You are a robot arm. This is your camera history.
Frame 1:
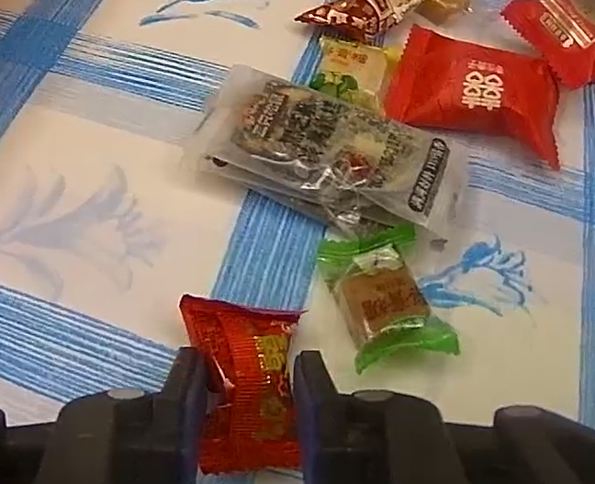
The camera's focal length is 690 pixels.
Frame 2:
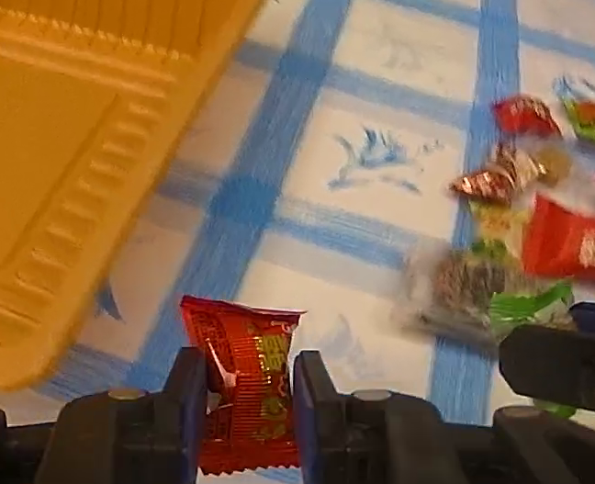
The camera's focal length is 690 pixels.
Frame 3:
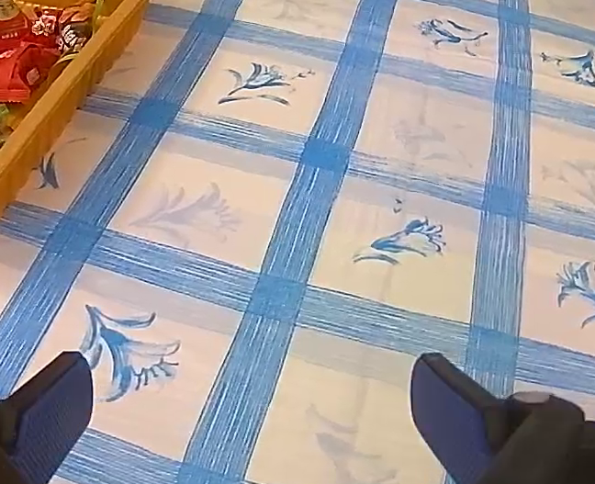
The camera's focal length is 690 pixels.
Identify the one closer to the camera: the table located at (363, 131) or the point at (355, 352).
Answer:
point at (355, 352)
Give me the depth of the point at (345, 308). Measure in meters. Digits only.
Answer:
0.350
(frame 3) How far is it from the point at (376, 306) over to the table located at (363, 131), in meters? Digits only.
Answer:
0.134
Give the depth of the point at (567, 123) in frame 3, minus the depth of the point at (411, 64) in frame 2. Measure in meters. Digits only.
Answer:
0.063
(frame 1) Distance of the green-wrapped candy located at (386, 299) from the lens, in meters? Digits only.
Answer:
0.186
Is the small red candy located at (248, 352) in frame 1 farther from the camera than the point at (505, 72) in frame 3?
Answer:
no
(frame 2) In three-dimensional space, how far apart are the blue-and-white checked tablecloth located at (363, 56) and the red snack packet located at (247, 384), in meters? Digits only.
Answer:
0.290
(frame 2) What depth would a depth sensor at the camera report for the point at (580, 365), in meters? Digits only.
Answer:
0.152
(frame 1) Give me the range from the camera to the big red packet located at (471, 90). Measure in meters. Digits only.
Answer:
0.227
